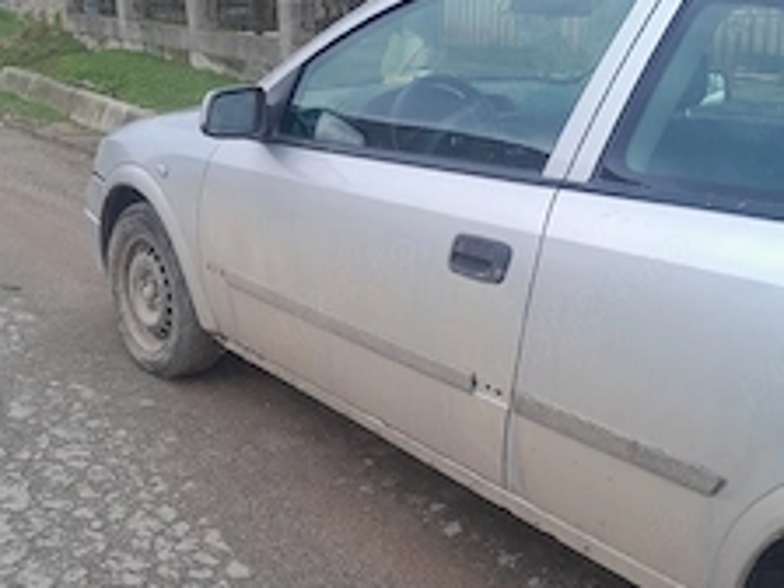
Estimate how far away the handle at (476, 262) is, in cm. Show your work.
Endpoints: (450, 250), (509, 267)
True size ≈ 12.0 cm
Apparent size = sqrt((509 - 450)^2 + (267 - 250)^2) = 61 px
Focal length ≈ 1050 px
Depth = focal length * true size / apparent size = 1050 * 12.0 / 61 = 206.6 cm
